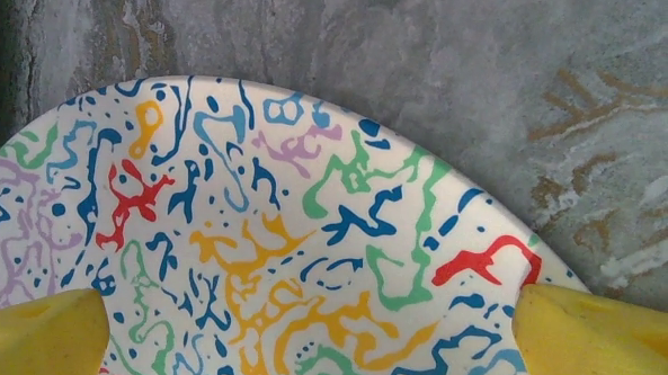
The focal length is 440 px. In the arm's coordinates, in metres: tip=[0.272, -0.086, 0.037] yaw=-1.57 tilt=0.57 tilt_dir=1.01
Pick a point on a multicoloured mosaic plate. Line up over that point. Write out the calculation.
Multicoloured mosaic plate: at (286, 257)
Spot straight below the gripper: (348, 275)
Offset right in the image ~ -0.017 m
Offset up in the image ~ 0.002 m
Image right, in the arm's axes = (cos(yaw), sin(yaw)) = (cos(-1.57), sin(-1.57)) = (0.001, -1.000)
Image up, in the arm's axes = (-sin(yaw), cos(yaw)) = (1.000, 0.001)
Move = offset right * image right + offset up * image up = -0.017 * (0.001, -1.000) + 0.002 * (1.000, 0.001) = (0.002, 0.017) m
Goal = tip + move = (0.272, -0.086) + (0.002, 0.017) = (0.274, -0.069) m
Distance to move = sqrt(0.002**2 + 0.017**2) = 0.017 m
Lined up to begin with (within 0.02 m)? 0.017 < 0.02, so yes
